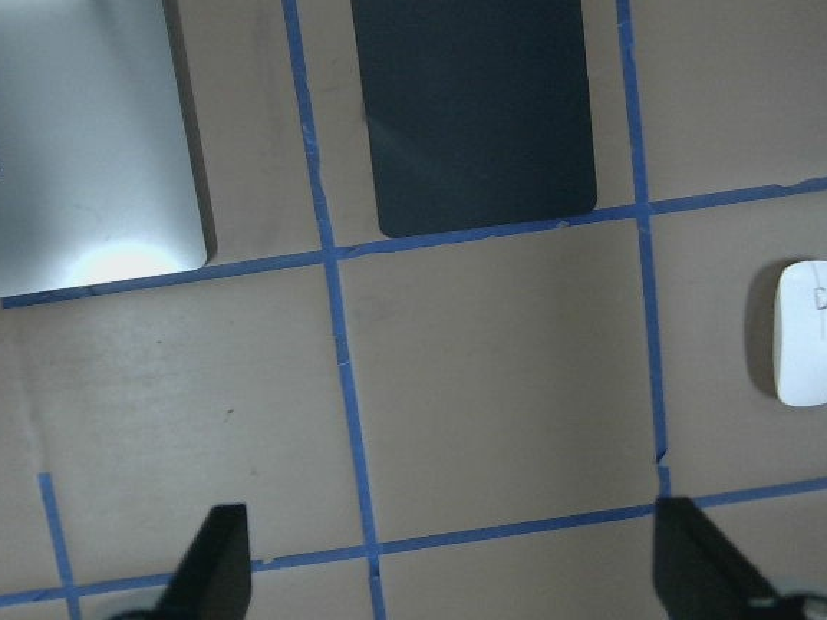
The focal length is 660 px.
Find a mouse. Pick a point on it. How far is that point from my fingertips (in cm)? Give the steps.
Where the fingertips would meet: at (448, 520), depth ≈ 16.0 cm
Mouse: at (814, 300), depth ≈ 49.9 cm
Ahead = object depth - fingertip depth = 49.9 - 16.0 = 33.9 cm
Right of the fingertips ≈ 29.9 cm
Down from the fingertips ≈ -3.8 cm
Total distance = √(ahead² + right² + down²) = √(33.9² + 29.9² + (-3.8)²) = 45.4 cm
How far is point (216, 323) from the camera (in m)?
0.51
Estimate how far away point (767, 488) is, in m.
0.54
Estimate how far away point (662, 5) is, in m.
0.48
